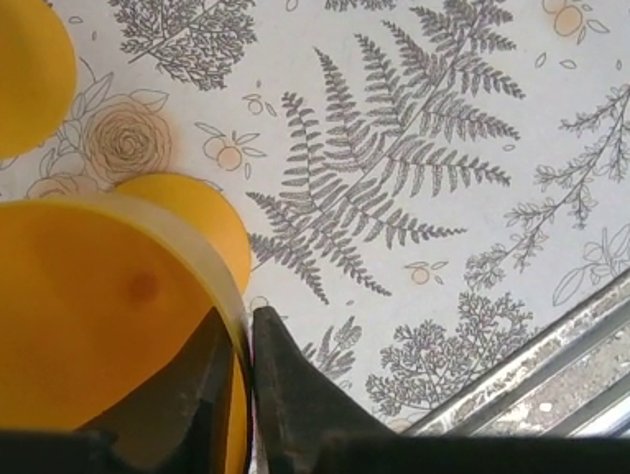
<question>From where this photo was taken, how far away is point [356, 278]?</question>
<answer>290 mm.</answer>
<question>What depth would a depth sensor at the camera report for point [313, 33]?</question>
<answer>271 mm.</answer>
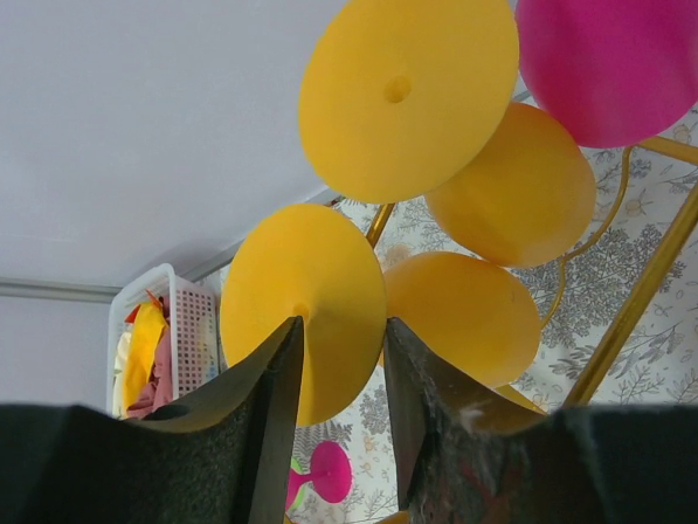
<question>From where this photo was taken, how far away is point [214, 81]?</question>
<answer>439 mm.</answer>
<question>What depth would a depth sensor at the camera report for point [96, 64]?</question>
<answer>397 mm.</answer>
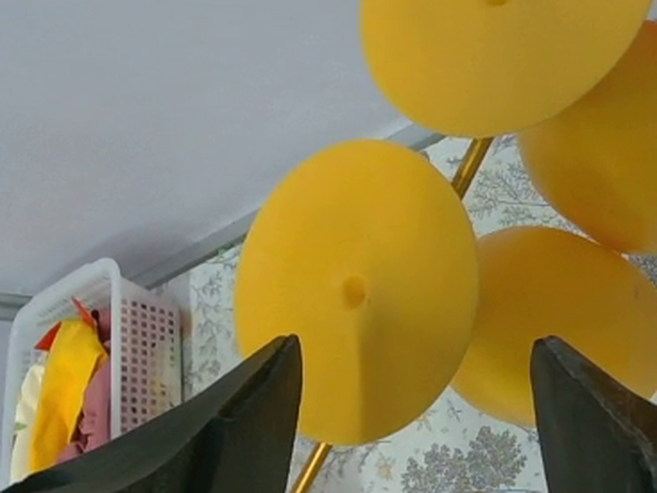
<question>From where this photo was taken, how far away is point [274, 72]?</question>
<answer>568 mm.</answer>
<question>What depth would a depth sensor at the camera report for point [18, 56]?</question>
<answer>529 mm.</answer>
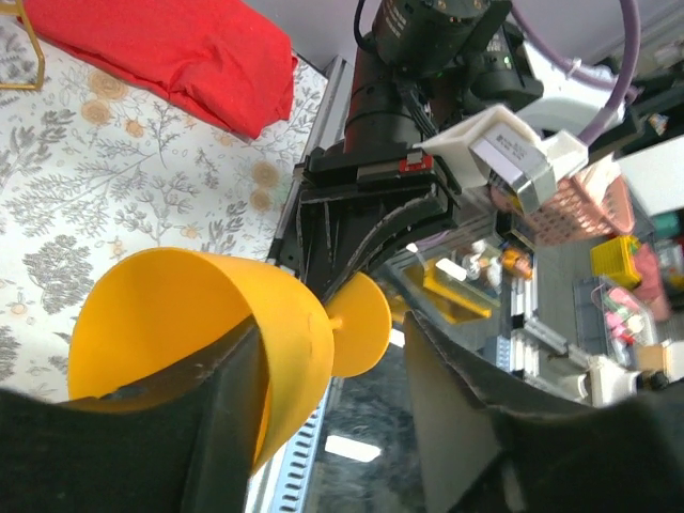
<question>From where this photo was taken, how far away is point [68, 29]?</question>
<answer>434 mm.</answer>
<question>What depth would a depth sensor at the camera report for point [292, 294]?</question>
<answer>172 mm.</answer>
